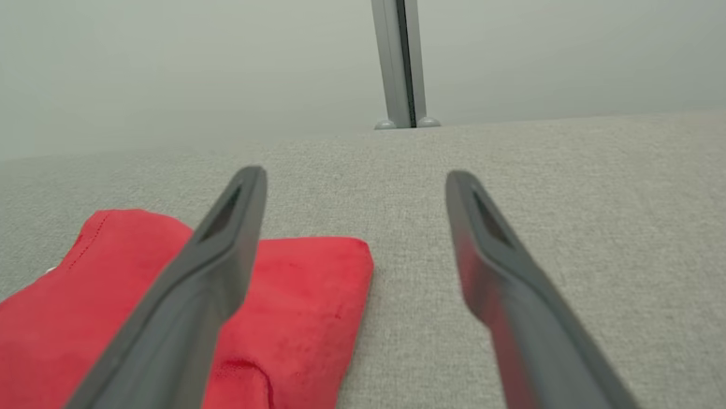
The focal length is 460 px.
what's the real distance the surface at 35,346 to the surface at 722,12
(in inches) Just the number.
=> 30.7
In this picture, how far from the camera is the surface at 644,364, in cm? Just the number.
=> 20.3
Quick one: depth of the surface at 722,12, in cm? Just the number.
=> 55.9
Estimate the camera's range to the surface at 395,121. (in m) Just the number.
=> 0.748
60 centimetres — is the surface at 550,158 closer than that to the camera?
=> yep
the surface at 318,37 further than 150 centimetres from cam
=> nope
